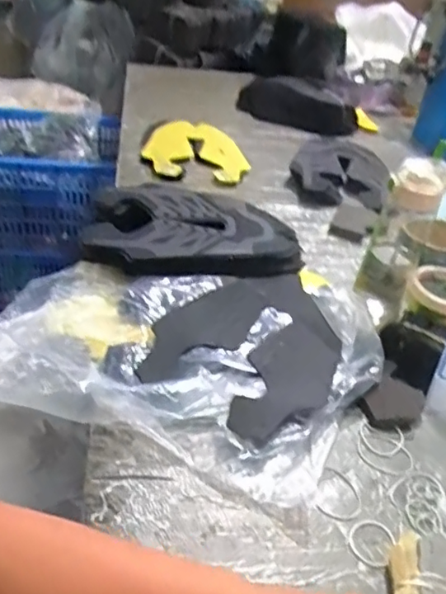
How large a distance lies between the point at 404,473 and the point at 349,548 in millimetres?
119

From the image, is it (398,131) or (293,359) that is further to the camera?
(398,131)

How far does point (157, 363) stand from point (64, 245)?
1.152 m

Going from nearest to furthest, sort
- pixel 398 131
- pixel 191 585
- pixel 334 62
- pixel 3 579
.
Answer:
pixel 3 579 → pixel 191 585 → pixel 398 131 → pixel 334 62

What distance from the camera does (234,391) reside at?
0.597 m

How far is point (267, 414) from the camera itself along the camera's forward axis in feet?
1.924

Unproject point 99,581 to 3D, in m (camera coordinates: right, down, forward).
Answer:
(-0.078, 0.179, 0.350)

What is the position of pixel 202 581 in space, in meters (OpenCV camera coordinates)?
(-0.013, 0.184, 0.362)

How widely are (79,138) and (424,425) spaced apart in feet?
4.862

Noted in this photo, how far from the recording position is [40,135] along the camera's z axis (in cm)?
175.0

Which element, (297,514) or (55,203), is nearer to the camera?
(297,514)

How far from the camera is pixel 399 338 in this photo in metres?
0.708

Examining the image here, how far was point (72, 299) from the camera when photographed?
0.724m

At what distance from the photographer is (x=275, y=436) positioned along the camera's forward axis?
22.49 inches

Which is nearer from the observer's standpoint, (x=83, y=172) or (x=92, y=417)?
(x=92, y=417)

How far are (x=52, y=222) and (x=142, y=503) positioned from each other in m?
1.230

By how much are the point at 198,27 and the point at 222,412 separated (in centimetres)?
133.8

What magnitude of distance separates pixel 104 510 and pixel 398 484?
0.294m

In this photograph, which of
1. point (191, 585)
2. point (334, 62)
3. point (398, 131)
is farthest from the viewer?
point (334, 62)

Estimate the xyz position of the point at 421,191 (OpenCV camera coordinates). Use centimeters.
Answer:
(24.4, -12.9, 69.9)

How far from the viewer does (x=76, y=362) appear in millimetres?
610

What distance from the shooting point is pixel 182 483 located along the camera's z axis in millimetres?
534

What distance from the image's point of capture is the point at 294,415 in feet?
1.931
